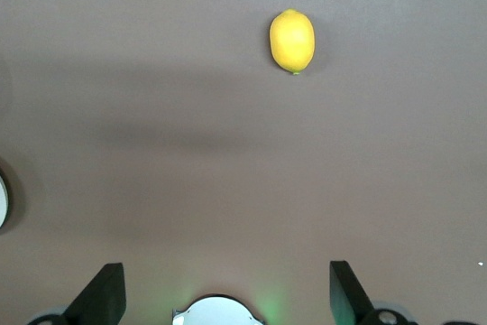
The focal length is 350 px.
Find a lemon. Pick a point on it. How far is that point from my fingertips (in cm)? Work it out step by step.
Where the fingertips would meet: pixel (228, 266), depth ≈ 16.4 cm
Lemon: pixel (292, 41), depth ≈ 48.2 cm
Ahead = object depth - fingertip depth = 48.2 - 16.4 = 31.8 cm
Right of the fingertips ≈ 6.8 cm
Down from the fingertips ≈ -19.6 cm
Total distance = √(ahead² + right² + down²) = √(31.8² + 6.8² + (-19.6)²) = 38.0 cm
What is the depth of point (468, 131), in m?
0.555
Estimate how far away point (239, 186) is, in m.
0.603
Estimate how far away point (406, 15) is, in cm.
50.6
